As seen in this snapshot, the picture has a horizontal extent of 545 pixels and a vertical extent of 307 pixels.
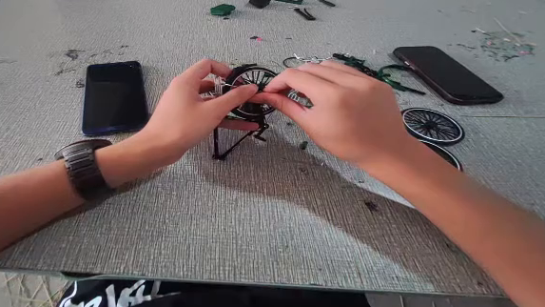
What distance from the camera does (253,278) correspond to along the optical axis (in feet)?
0.854

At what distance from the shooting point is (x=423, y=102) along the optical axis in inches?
17.04

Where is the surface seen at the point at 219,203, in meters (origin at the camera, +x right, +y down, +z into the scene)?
(-0.049, 0.058, 0.286)

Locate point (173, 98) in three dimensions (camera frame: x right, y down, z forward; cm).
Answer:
(-8.4, -5.9, 23.9)

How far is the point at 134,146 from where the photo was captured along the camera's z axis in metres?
0.219

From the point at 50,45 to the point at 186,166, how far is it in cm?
34.7

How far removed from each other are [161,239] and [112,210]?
0.053 metres

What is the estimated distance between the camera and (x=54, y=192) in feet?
0.670

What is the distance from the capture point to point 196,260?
10.09 inches

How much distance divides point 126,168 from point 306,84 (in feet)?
0.548

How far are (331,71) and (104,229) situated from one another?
0.834 feet

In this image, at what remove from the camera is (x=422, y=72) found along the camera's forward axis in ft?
1.527

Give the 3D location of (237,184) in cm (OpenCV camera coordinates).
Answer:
(-3.5, 3.7, 30.1)

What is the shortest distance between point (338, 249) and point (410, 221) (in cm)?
7.7

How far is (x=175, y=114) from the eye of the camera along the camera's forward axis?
231 millimetres

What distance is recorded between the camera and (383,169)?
0.265 meters

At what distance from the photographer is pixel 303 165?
1.085 ft
